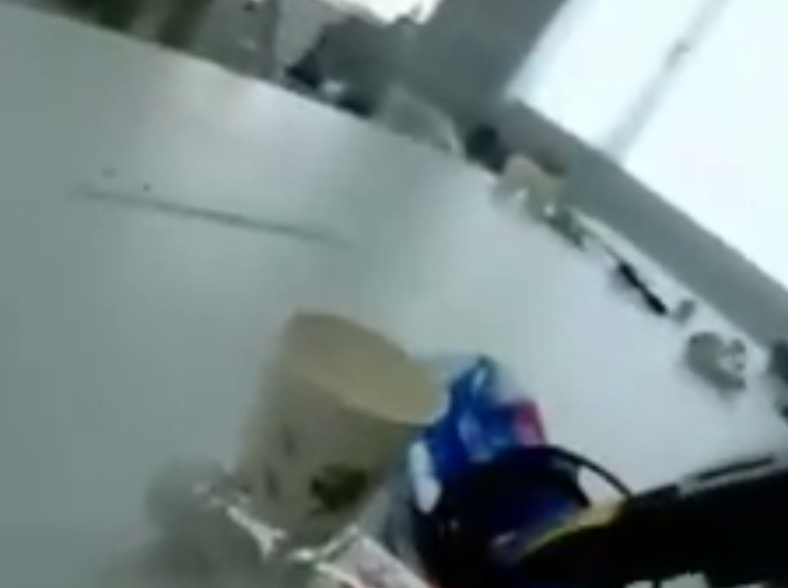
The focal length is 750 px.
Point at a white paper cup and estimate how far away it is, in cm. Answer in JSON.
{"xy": [344, 404], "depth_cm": 23.8}
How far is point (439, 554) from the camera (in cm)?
31.1
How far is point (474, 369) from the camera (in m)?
0.413
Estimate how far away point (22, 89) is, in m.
0.519
